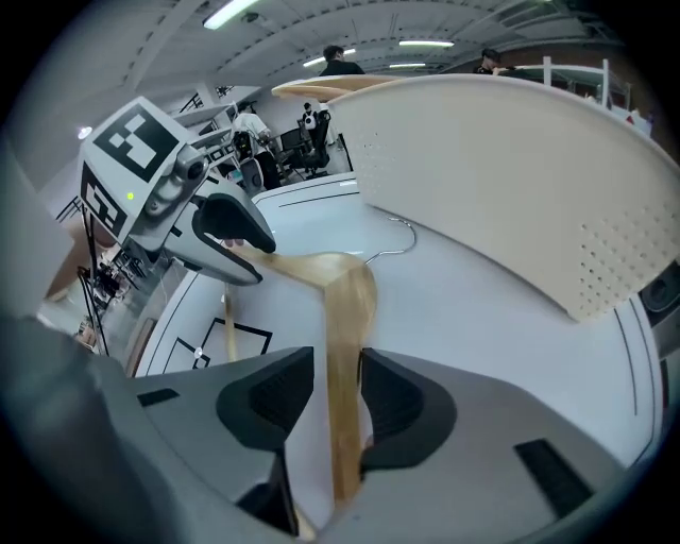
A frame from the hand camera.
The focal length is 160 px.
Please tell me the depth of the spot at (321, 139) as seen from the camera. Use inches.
81.4

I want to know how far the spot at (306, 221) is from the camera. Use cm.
26.4

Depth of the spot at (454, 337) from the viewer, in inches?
4.0

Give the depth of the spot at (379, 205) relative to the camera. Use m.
0.212

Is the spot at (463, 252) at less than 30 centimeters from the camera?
yes

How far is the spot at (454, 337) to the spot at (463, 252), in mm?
89

